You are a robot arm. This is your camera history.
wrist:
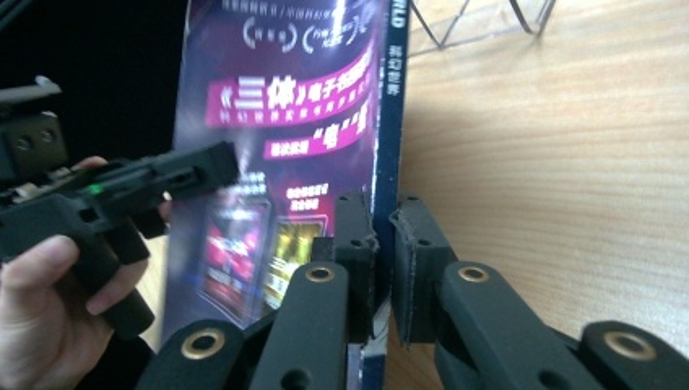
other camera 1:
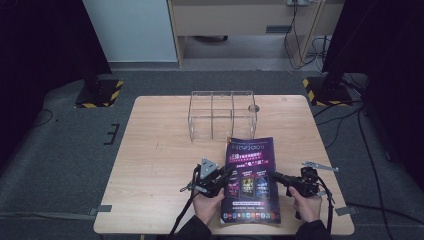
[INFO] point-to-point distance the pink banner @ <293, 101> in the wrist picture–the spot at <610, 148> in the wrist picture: 6 in
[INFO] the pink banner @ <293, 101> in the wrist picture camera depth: 8 in
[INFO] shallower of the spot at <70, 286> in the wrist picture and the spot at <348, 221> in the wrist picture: The spot at <348, 221> in the wrist picture
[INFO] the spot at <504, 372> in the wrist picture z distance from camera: 2 in
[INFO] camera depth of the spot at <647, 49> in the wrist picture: 7 in
